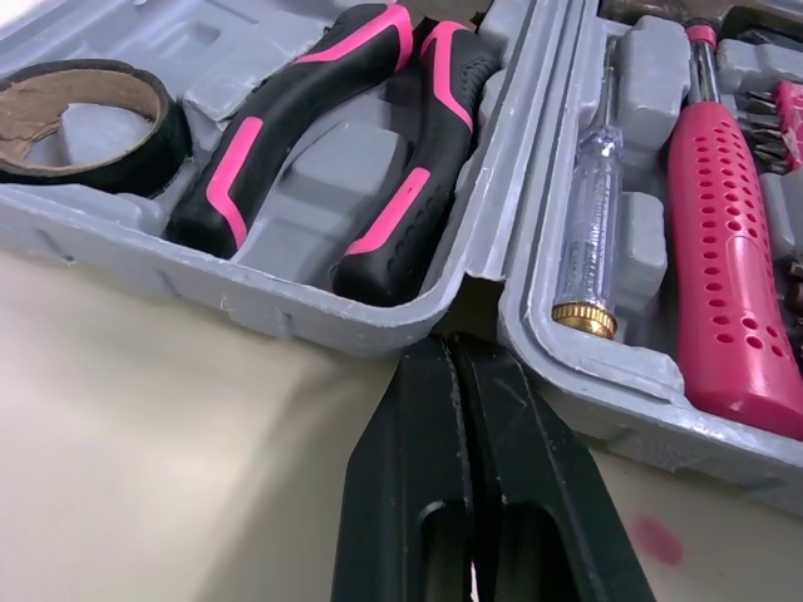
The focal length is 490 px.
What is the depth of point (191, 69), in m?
0.132
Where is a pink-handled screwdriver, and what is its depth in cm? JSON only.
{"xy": [737, 364], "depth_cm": 8.6}
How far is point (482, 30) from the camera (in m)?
0.146
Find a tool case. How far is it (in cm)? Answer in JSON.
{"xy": [615, 389], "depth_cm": 7.9}
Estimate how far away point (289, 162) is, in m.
0.114
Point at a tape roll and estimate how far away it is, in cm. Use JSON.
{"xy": [34, 94], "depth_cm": 10.5}
